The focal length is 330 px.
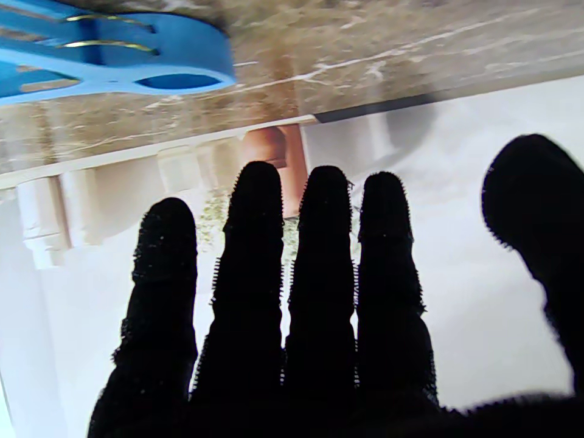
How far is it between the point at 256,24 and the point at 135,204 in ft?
1.76

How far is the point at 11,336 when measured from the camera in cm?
76.7

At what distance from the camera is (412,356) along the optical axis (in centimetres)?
8.9

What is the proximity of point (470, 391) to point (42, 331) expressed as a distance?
873mm

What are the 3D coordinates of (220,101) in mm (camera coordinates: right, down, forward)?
(-70, -118, 337)

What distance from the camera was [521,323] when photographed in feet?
1.78

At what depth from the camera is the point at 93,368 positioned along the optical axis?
0.73 m

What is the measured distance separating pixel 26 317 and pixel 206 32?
2.733ft

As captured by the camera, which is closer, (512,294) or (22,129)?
(22,129)

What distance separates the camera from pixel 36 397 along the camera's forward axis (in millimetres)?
770

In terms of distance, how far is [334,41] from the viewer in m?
0.24

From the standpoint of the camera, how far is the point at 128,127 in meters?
0.39

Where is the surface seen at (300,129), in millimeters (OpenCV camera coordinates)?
(17, -156, 581)

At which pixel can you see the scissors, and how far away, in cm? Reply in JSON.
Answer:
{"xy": [89, 55], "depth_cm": 16.2}

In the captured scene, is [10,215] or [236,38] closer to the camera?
[236,38]

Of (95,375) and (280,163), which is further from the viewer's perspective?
(95,375)

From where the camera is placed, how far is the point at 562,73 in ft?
1.49

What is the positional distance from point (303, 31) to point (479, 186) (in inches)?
17.91
